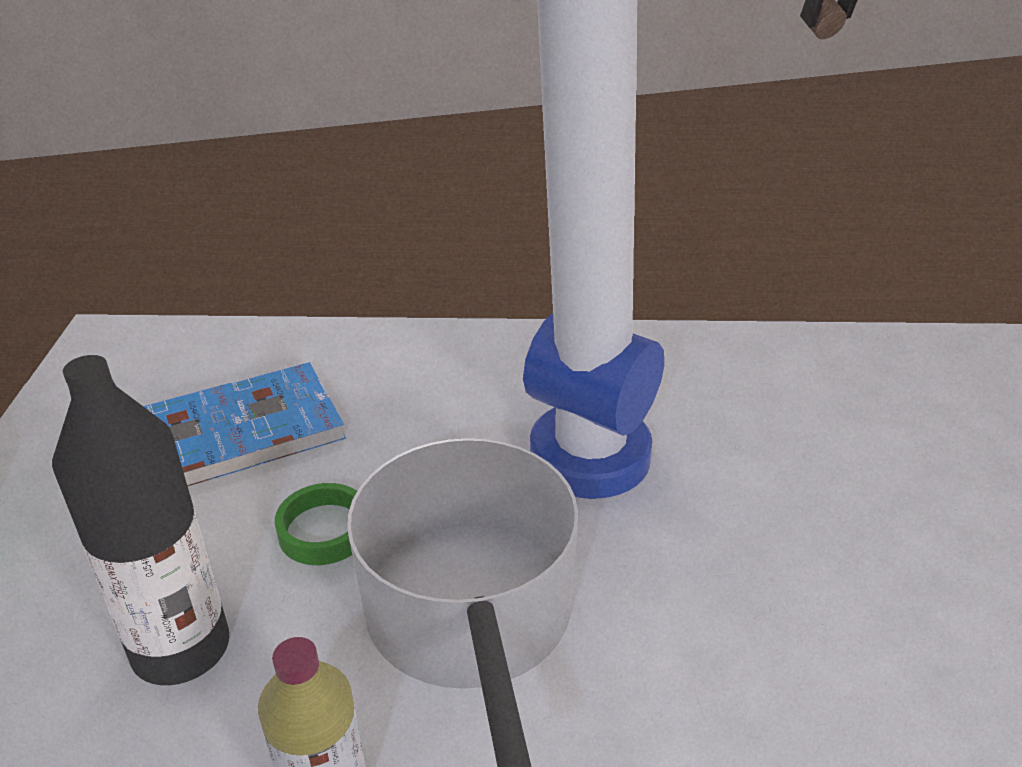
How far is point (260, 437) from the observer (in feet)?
3.553

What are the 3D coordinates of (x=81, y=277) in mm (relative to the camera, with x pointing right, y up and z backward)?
(-1262, 312, -2872)

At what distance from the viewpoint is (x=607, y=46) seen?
74.0 cm

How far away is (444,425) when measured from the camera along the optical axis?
3.701 ft

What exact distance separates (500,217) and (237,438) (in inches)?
84.93

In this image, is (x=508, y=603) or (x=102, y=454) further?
(x=508, y=603)

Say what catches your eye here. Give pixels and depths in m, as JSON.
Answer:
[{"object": "pot", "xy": [467, 549], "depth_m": 0.968}, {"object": "book", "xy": [250, 422], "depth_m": 1.104}]

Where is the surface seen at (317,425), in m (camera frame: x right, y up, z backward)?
(-0.217, -0.048, -1.098)

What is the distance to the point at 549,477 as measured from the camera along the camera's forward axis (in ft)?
2.968

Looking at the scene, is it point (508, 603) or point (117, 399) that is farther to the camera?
point (508, 603)

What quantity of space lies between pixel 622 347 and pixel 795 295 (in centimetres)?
193.6

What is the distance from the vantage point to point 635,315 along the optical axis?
2.671 metres

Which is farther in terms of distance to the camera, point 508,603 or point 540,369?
point 540,369

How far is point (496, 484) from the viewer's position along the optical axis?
0.956 metres

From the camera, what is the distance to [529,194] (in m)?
3.267

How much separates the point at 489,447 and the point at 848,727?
0.393 metres

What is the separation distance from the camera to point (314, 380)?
1167 millimetres

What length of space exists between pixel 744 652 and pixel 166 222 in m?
2.732
